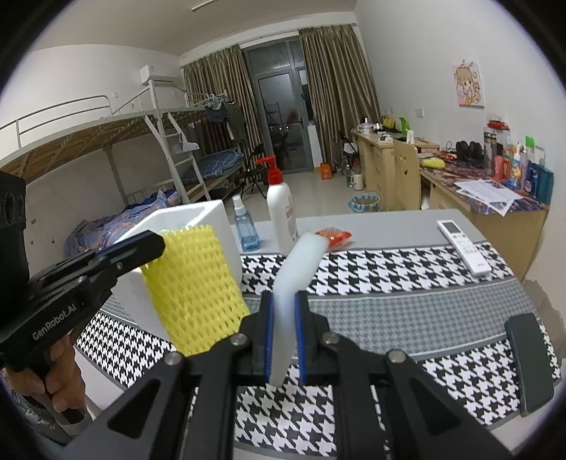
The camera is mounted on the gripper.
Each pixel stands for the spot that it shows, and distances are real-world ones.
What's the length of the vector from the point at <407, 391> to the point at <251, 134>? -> Roughly 4.027 metres.
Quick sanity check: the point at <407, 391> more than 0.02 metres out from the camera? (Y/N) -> Y.
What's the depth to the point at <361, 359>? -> Roughly 0.066 metres.
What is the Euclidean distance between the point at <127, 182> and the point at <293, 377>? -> Roughly 2.998 metres.
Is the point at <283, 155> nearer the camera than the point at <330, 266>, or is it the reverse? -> The point at <330, 266>.
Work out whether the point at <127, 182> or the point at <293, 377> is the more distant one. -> The point at <127, 182>.
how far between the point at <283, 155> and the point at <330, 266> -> Roughly 3.847 metres.
